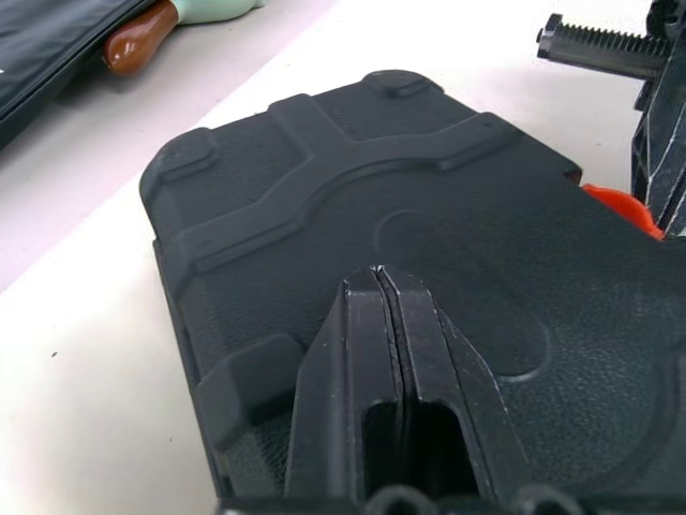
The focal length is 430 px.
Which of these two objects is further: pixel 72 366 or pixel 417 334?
pixel 72 366

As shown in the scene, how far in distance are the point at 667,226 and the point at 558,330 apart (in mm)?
66

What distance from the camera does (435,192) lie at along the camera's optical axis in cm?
13.0

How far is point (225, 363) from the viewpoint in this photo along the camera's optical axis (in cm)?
9.6

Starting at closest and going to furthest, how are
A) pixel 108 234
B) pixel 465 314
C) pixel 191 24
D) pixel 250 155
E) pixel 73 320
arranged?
pixel 465 314
pixel 250 155
pixel 73 320
pixel 108 234
pixel 191 24

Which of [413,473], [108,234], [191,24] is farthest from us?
[191,24]

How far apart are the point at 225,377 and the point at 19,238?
0.199 meters

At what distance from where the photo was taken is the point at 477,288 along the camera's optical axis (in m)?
0.106

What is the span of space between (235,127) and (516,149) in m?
0.105

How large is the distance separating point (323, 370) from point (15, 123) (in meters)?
0.326

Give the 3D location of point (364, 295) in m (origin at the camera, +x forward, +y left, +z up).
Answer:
(0.078, -0.004, -0.007)

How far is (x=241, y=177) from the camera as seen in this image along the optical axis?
0.144 m

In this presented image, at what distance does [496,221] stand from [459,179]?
0.068 ft

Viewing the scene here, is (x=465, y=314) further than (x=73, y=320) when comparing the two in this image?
No

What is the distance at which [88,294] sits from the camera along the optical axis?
0.190 meters

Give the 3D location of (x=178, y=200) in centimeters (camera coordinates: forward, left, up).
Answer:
(14.0, 5.5, 2.0)

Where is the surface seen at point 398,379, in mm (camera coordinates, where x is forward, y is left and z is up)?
(61, -8, -17)

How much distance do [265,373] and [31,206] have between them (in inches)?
8.98

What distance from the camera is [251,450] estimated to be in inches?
3.36

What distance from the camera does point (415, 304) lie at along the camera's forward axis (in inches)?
3.03

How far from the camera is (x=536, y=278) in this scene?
10.7cm

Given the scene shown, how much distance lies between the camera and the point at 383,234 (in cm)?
12.0

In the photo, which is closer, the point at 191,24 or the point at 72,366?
the point at 72,366
